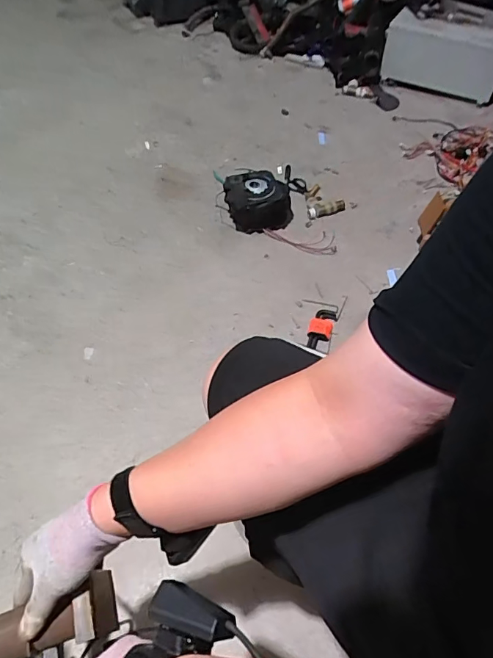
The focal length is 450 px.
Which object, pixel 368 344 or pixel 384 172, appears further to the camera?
pixel 384 172

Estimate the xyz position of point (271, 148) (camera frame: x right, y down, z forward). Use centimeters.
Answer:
(8.6, -61.5, 153.3)

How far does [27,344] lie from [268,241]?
686mm

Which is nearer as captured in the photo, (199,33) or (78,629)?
(78,629)

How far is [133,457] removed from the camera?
0.92 metres

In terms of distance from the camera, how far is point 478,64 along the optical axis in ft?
5.21

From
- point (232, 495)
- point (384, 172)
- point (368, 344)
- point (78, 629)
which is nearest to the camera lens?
point (368, 344)

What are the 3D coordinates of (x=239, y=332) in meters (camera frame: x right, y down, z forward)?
(-0.017, 0.008, 1.099)

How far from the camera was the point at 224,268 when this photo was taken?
1.22 meters

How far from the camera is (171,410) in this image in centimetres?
98.4

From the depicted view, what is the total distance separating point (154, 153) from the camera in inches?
57.05

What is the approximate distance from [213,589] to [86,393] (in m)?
0.49

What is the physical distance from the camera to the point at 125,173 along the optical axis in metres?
1.41

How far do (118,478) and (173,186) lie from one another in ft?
3.66

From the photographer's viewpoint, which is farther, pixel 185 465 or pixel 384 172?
pixel 384 172

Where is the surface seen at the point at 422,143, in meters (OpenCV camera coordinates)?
(0.589, -0.618, 1.499)

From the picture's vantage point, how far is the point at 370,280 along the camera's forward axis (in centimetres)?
117.9

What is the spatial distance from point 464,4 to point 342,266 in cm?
120.4

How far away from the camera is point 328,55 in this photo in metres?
1.80

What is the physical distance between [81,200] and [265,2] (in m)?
1.32

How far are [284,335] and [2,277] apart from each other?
0.75 meters

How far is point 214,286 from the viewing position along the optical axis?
1185 mm

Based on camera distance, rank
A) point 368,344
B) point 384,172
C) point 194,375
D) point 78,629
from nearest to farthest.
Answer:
point 368,344, point 78,629, point 194,375, point 384,172
